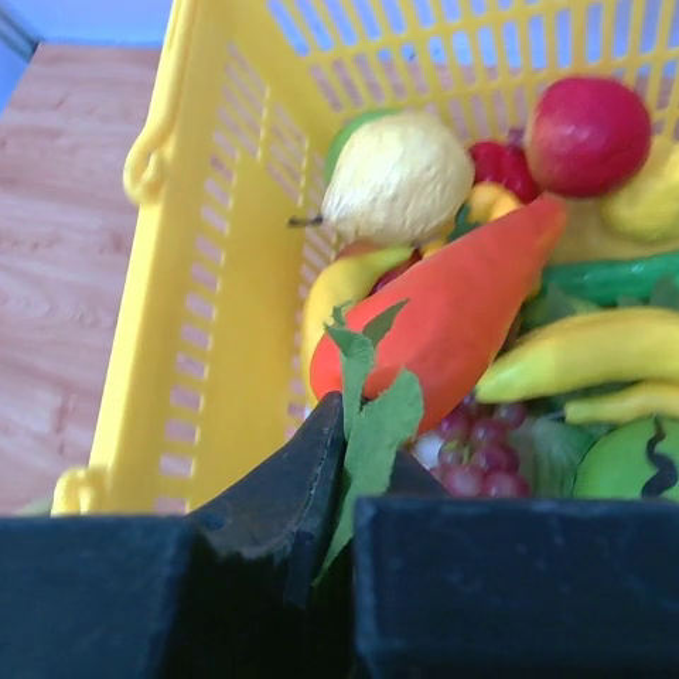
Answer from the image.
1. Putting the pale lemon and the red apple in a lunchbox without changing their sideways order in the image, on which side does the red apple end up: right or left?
right
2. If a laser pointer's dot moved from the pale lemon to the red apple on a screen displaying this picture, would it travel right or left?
right
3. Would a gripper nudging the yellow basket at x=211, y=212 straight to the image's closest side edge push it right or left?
left
